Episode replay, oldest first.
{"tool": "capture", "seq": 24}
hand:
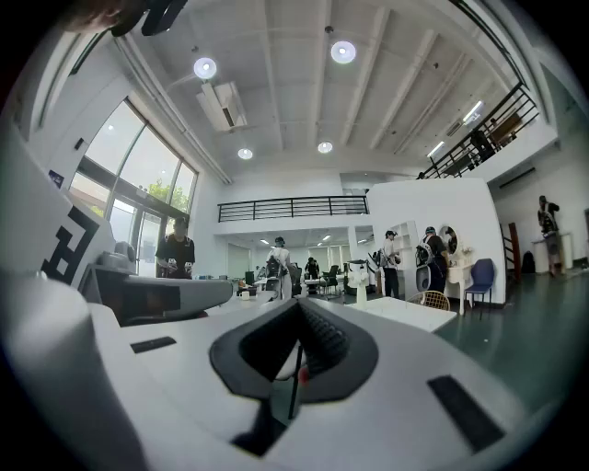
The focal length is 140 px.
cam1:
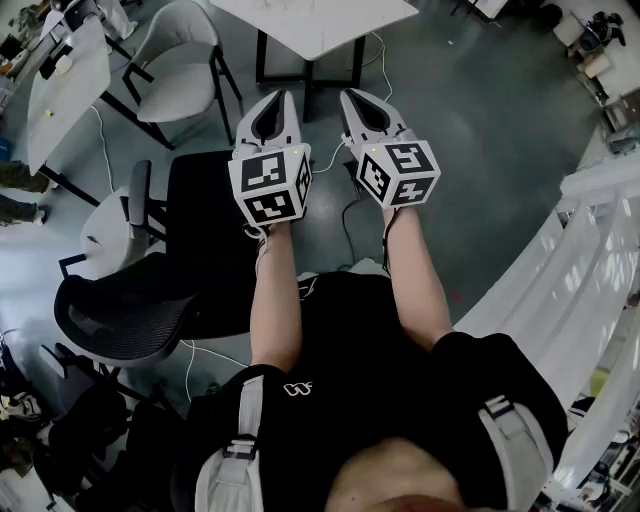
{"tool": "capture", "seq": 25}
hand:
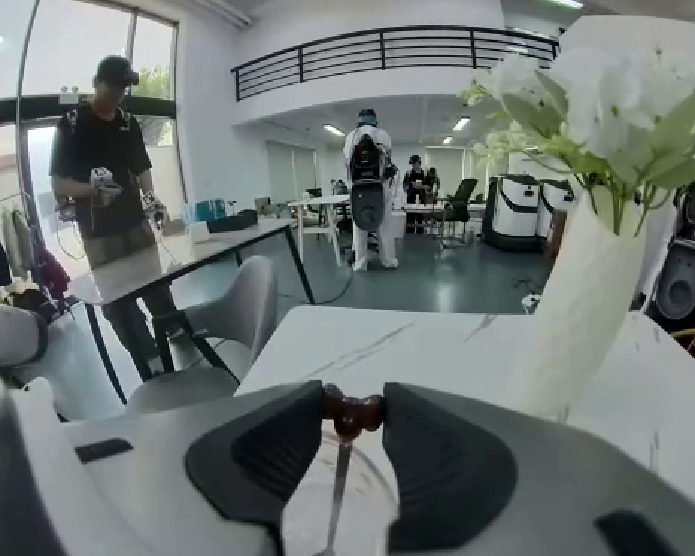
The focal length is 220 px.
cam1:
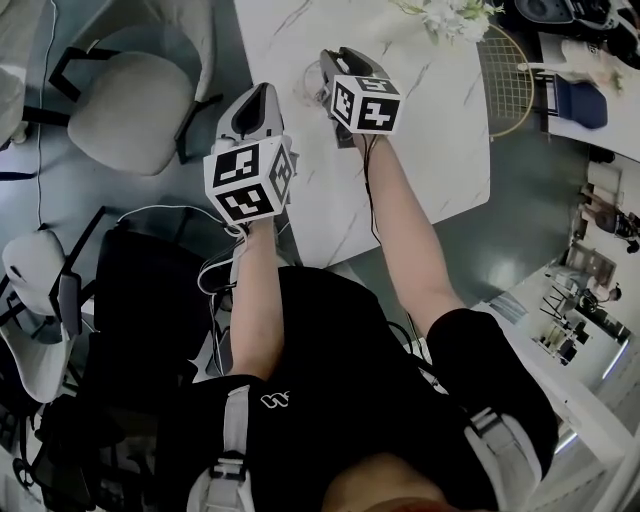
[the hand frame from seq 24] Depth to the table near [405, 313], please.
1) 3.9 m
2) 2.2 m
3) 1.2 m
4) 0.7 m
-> 4
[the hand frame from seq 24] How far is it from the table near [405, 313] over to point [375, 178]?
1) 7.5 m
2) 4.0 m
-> 1
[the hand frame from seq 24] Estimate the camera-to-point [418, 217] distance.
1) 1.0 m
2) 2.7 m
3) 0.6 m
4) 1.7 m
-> 2
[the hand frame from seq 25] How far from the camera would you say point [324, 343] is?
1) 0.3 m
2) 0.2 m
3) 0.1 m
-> 1
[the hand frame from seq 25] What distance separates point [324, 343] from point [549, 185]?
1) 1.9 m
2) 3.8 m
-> 2
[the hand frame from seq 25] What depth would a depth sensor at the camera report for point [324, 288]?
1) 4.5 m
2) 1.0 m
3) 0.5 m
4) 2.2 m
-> 4
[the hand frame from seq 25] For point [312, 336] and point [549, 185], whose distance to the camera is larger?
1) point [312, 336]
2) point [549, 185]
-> 2
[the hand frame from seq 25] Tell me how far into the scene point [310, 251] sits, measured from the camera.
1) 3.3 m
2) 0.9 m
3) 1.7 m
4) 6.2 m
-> 1
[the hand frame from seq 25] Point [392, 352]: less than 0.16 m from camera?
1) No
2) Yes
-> 1
